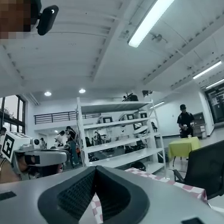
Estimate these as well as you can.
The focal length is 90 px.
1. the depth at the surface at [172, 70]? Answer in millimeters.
3002 millimeters
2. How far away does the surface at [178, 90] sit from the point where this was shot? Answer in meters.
4.755 meters
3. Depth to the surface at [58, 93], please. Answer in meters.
6.180 meters
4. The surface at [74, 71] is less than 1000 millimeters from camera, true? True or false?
false
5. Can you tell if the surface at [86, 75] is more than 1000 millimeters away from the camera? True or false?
true
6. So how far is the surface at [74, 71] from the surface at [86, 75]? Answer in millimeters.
399 millimeters
